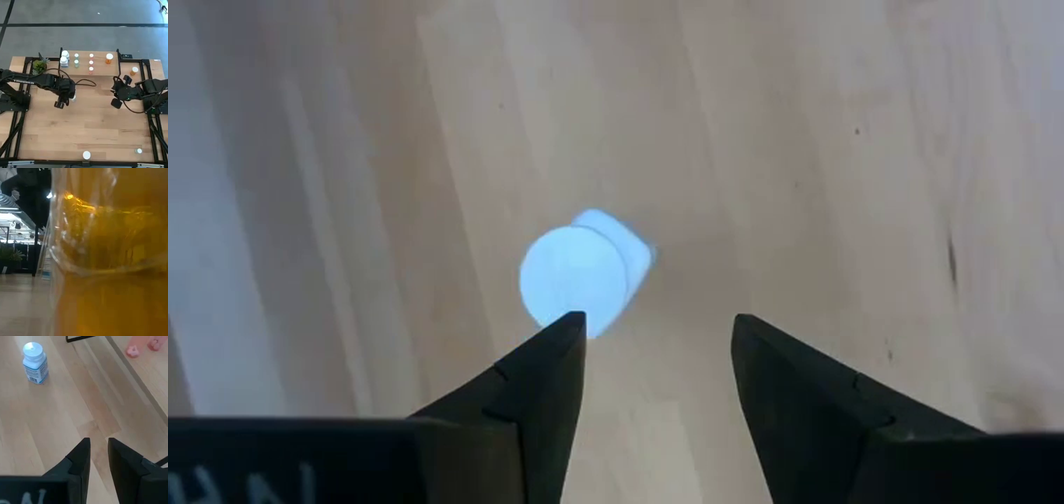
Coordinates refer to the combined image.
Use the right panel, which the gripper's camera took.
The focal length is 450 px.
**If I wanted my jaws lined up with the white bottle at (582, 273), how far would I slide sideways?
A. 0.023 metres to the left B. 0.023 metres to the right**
A

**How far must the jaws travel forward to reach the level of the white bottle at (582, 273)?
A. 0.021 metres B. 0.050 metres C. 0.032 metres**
B

